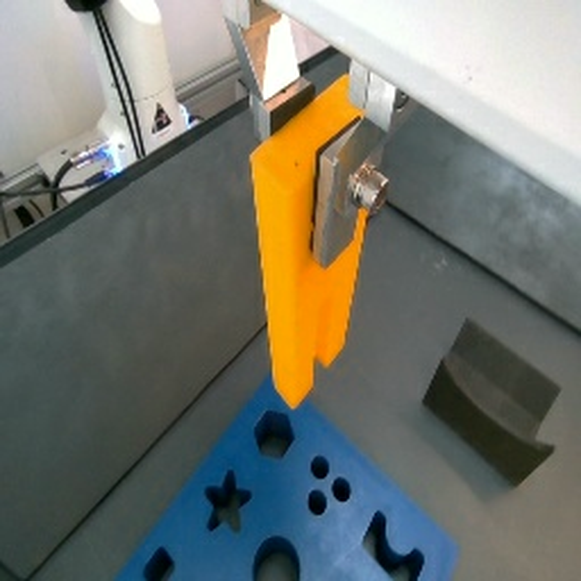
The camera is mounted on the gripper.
Quick one: depth of the spot at pixel (398, 219) (cm)? Answer: about 63.4 cm
What distance is the spot at pixel (141, 434) from the camera at (cm)? Answer: about 41.2 cm
I want to know how far the spot at pixel (66, 543) is from the spot at pixel (96, 26). Use cm. Answer: about 49.2 cm
Do you think the spot at pixel (455, 386) or the spot at pixel (96, 26) is closer to the camera? Answer: the spot at pixel (455, 386)
Which object lies further away from the lens, the spot at pixel (228, 187) or the spot at pixel (66, 543)? Answer: the spot at pixel (228, 187)
Distance between the spot at pixel (455, 386) and the spot at pixel (107, 80) please
Use cm. Answer: about 58.5 cm
Between the spot at pixel (141, 434) and the spot at pixel (228, 187), how far is it (cm)? Answer: about 25.7 cm
